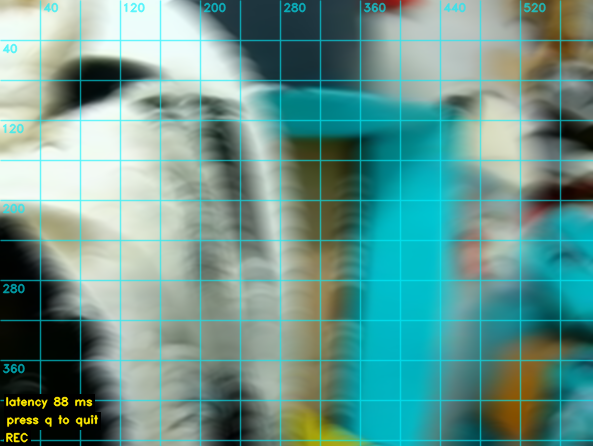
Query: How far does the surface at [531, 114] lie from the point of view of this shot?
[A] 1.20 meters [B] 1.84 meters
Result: [A]
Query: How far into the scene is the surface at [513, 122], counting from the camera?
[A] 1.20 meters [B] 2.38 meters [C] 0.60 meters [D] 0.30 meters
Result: [A]
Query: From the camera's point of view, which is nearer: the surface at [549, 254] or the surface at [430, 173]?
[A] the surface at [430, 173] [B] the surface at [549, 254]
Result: [A]
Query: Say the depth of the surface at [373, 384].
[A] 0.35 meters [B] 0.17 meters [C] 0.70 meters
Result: [A]
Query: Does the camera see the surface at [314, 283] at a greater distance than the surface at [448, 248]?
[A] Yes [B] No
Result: [A]
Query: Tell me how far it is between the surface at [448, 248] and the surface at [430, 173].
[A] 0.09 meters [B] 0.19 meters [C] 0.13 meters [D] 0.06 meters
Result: [D]
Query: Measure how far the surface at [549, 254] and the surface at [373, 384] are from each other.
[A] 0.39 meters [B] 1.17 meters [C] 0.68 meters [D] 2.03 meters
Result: [B]
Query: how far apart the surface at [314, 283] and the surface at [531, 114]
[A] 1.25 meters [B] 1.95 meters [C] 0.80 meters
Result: [A]
